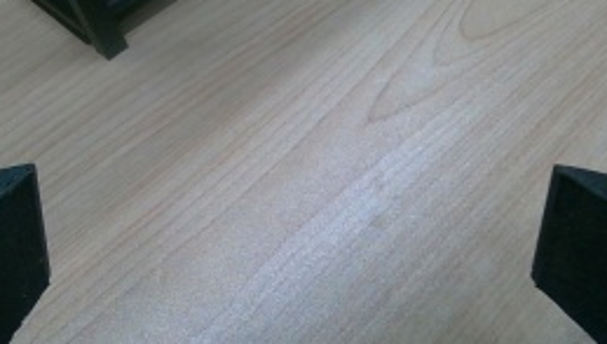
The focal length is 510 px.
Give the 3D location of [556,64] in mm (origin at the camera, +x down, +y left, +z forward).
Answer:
(-30, -68, 148)

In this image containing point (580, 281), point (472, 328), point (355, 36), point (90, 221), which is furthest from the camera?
point (355, 36)

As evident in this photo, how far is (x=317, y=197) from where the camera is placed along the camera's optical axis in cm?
12.7

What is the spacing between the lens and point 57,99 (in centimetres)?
16.2

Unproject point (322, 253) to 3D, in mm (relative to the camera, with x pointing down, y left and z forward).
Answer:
(18, -4, 118)

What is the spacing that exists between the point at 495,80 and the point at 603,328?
0.273ft

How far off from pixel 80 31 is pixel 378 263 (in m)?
0.134

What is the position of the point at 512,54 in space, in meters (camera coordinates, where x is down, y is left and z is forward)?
(-0.033, -0.058, 0.152)

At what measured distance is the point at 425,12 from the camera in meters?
0.168

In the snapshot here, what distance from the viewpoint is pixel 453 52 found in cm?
15.5

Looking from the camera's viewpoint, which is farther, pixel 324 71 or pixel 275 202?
pixel 324 71

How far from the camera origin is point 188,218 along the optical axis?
127 millimetres

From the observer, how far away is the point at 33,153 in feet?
0.483

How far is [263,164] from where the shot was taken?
0.135 m

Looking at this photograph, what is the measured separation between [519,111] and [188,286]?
0.310 feet

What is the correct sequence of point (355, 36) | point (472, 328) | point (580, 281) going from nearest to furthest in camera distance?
point (580, 281) < point (472, 328) < point (355, 36)

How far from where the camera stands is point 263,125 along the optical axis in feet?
0.474

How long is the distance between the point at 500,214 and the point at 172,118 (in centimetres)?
9.2

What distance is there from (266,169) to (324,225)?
0.077ft

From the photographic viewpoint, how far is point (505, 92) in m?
0.143

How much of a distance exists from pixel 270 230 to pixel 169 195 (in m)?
0.030

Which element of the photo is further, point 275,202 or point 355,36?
point 355,36

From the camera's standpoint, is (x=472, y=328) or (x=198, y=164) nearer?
(x=472, y=328)
